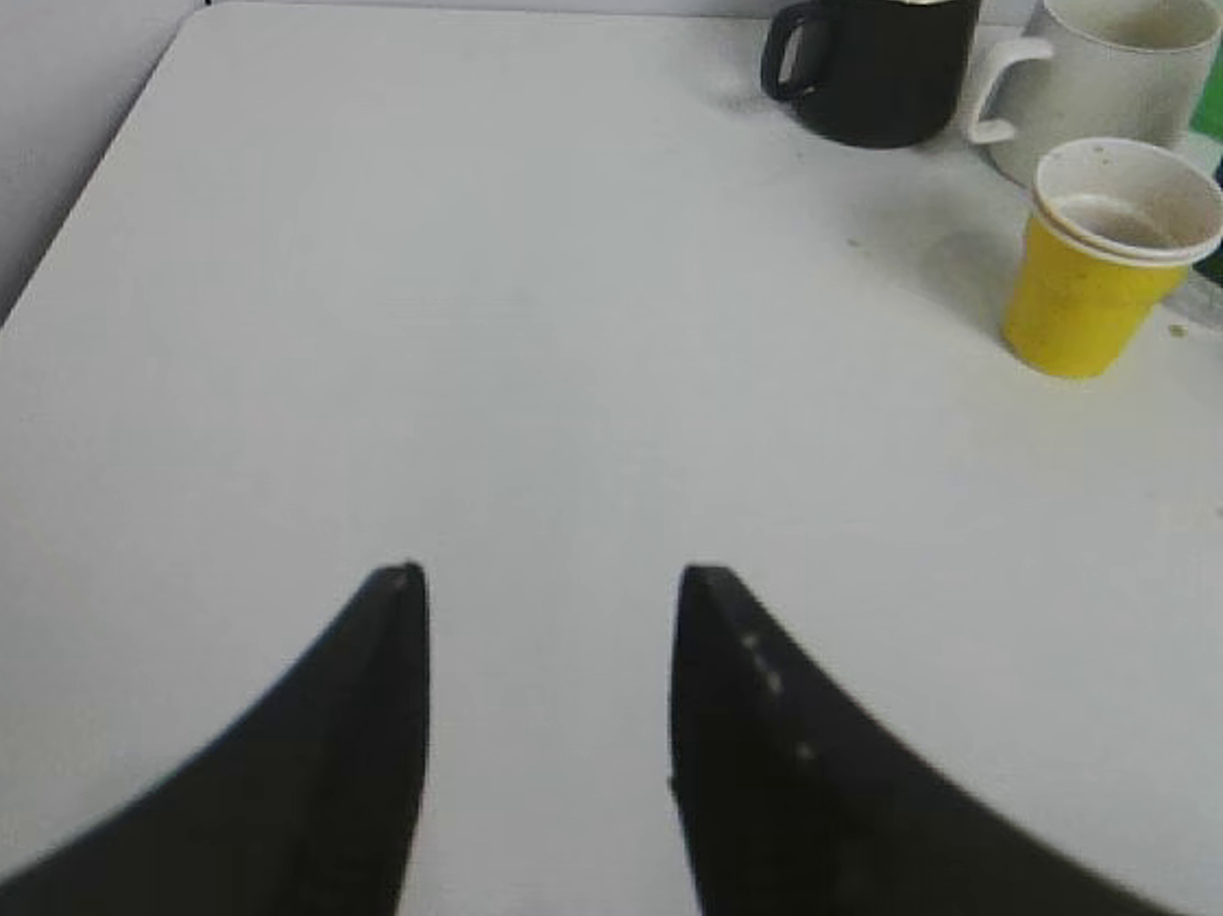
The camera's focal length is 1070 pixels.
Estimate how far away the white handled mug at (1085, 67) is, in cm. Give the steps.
True size ~ 9.2 cm
Endpoints: (1031, 19), (1171, 144)
Size in pixels = sqrt((1171 - 1031)**2 + (144 - 19)**2) = 188 px
Depth = focal length * true size / size in pixels = 1070 * 9.2 / 188 = 52.4 cm
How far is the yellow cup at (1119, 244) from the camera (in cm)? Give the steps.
True size ~ 9.8 cm
Endpoints: (1091, 376), (1141, 144)
Size in pixels = sqrt((1141 - 1091)**2 + (376 - 144)**2) = 237 px
Depth = focal length * true size / size in pixels = 1070 * 9.8 / 237 = 44.2 cm
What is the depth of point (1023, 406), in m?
0.458
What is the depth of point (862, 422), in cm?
45.3
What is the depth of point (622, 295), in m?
0.506
